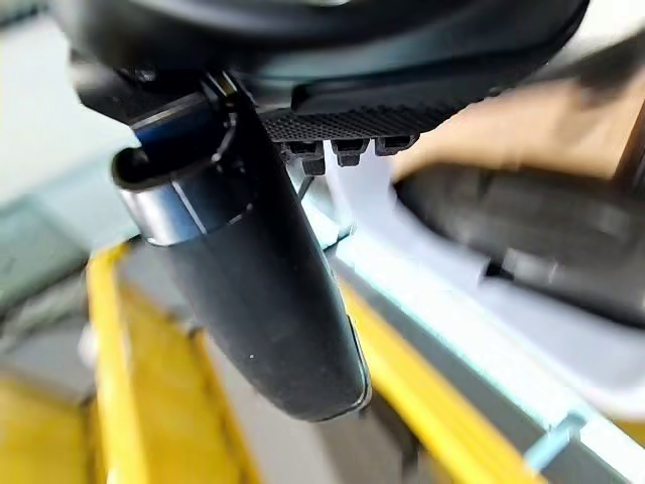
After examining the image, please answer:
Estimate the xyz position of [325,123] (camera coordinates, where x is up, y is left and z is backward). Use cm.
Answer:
(3.0, -0.1, -7.0)

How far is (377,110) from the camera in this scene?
0.213ft

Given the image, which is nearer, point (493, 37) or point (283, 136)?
point (493, 37)

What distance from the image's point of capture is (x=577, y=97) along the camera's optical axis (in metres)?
0.197

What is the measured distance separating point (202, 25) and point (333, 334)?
0.068 meters

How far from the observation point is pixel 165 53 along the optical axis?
1.90 inches

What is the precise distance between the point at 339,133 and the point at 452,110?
0.026m

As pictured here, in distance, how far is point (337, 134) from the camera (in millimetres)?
76

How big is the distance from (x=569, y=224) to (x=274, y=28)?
275mm

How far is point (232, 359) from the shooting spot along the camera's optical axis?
0.078 m

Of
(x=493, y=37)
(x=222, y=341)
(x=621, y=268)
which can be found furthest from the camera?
(x=621, y=268)

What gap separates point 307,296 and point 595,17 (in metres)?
0.228

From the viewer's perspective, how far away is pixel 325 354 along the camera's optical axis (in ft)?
0.261

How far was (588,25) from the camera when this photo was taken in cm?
16.8

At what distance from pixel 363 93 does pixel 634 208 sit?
254 millimetres

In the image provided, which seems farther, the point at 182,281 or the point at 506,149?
the point at 506,149

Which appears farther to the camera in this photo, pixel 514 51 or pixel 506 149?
pixel 506 149

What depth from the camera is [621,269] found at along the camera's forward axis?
0.730ft

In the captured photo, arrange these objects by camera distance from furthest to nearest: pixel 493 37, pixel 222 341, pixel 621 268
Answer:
pixel 621 268
pixel 222 341
pixel 493 37

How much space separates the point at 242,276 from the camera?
6.2 centimetres

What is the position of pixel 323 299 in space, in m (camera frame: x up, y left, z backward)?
(-0.012, 0.000, -0.075)

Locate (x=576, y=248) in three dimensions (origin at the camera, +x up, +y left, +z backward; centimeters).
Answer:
(0.2, -20.2, -23.9)
